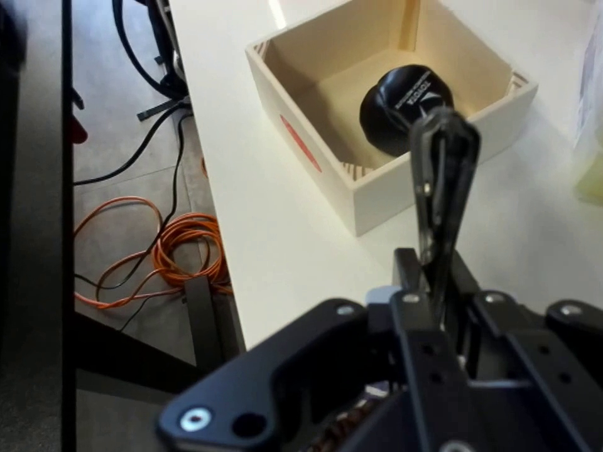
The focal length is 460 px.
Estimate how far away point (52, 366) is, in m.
0.284
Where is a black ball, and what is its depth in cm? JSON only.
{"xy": [411, 90], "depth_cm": 28.6}
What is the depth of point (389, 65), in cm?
36.2
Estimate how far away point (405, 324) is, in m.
0.111
